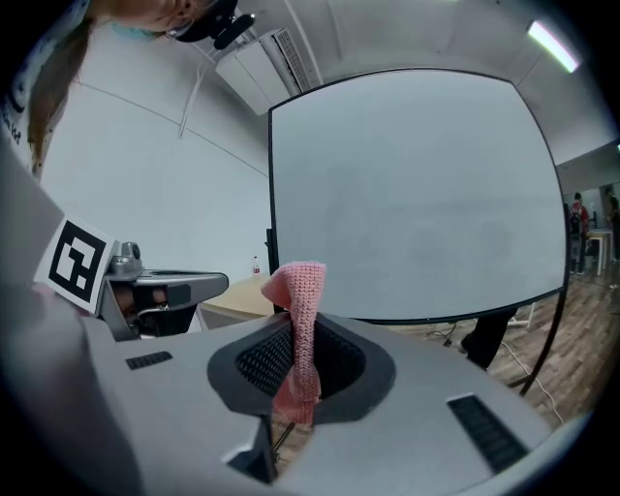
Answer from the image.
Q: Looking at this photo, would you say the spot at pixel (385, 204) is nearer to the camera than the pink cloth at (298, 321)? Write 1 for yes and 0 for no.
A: 0
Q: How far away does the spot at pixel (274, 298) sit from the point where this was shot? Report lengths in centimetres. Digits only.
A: 11.2
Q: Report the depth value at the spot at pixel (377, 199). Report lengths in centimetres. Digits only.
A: 38.7
